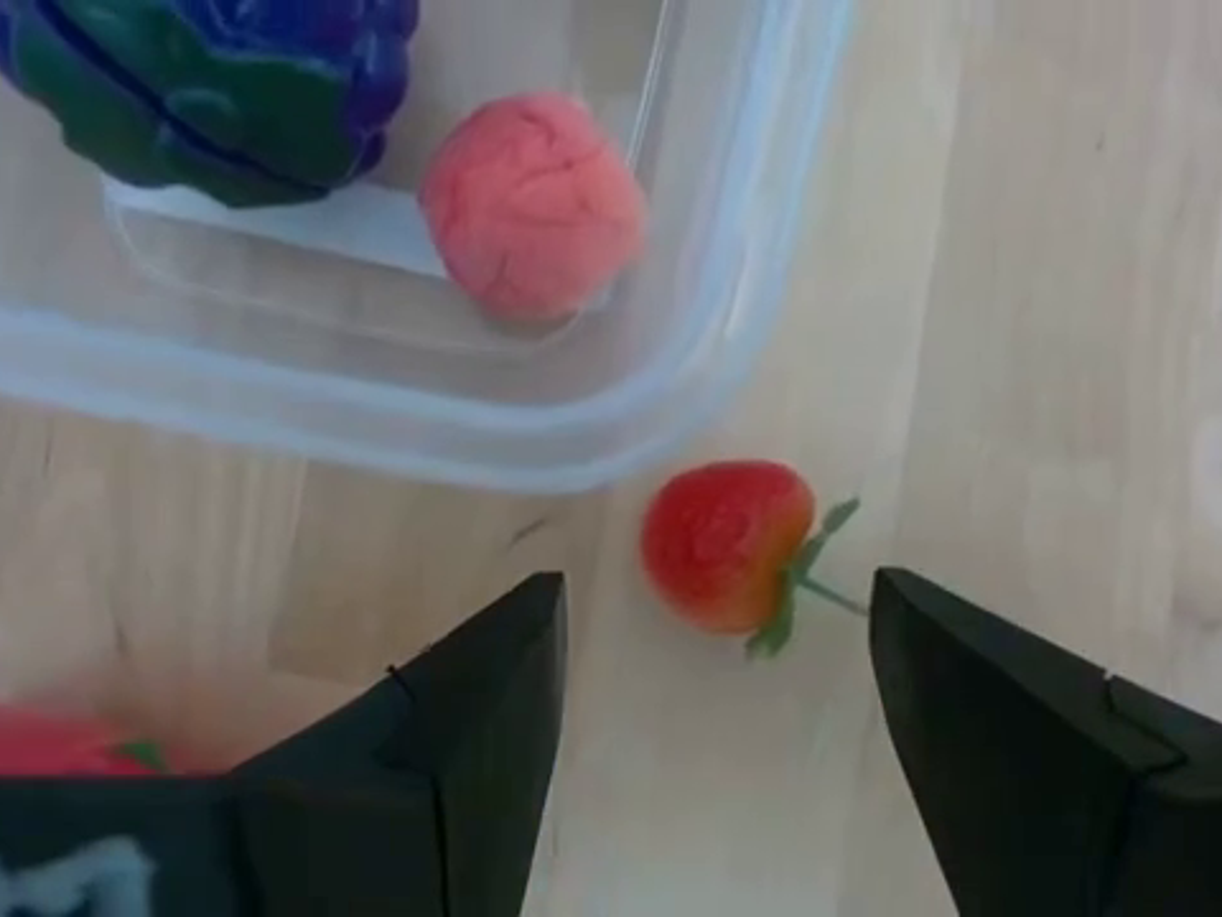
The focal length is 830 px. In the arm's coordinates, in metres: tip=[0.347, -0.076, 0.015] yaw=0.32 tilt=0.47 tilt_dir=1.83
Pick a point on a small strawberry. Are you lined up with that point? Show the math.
Small strawberry: pixel (729, 546)
Spot straight below the gripper: (706, 600)
Offset right in the image ≈ 0.004 m
Offset up in the image ≈ 0.008 m
Image right, in the arm's axes = (cos(yaw), sin(yaw)) = (cos(0.32), sin(0.32)) = (0.949, 0.315)
Image up, in the arm's axes = (-sin(yaw), cos(yaw)) = (-0.315, 0.949)
Move = offset right × image right + offset up × image up = 0.004 × (0.949, 0.315) + 0.008 × (-0.315, 0.949) = (0.001, 0.009) m
Target = tip + move = (0.347, -0.076) + (0.001, 0.009) = (0.348, -0.067) m
Distance to move = √(0.001² + 0.009²) = 0.009 m
Lined up (within 0.02 m)? 0.009 < 0.02, so yes
